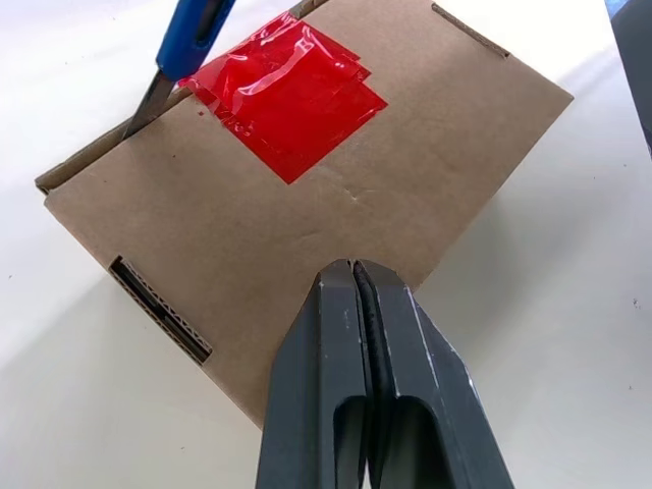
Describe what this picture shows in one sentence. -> A dark gripper points at a brown cardboard box with red tape on it, while a blue-handled cutter rests its blade at the box's edge on a white surface.
how far away is the surface at (x=467, y=210) from the box seen at (x=306, y=203)
Use millimetres. -> 47
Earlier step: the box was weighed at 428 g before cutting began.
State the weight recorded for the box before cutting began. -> 428 g
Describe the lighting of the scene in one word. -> Bright
Let me know the depth of the surface at (x=467, y=210). Use millimetres. -> 116
Depth of the box seen at (x=306, y=203) from the viewer (millimetres)? -> 113
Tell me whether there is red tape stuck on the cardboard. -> Yes, there is.
